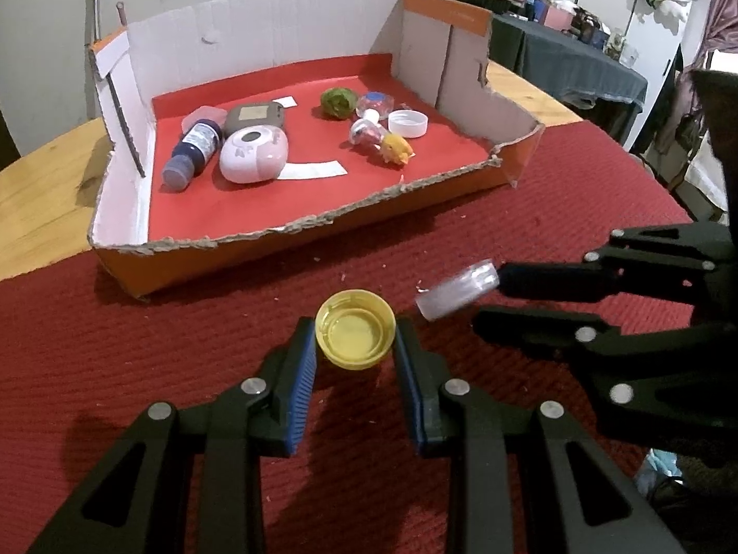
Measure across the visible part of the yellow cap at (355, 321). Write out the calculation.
Physical size ≈ 3.1 cm
Opposite edges: (355, 289), (355, 370)
Apparent size = 370 - 289 = 81 px
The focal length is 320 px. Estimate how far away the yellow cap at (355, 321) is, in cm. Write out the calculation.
Distance from the camera = focal length · physical size / apparent size = 320 · 3.1 / 81 = 12.2 cm
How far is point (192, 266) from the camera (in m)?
0.133
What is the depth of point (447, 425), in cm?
6.8
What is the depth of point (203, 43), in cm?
22.4
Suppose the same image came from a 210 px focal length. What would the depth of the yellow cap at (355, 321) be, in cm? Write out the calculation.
Distance from the camera = focal length · physical size / apparent size = 210 · 3.1 / 81 = 8.0 cm
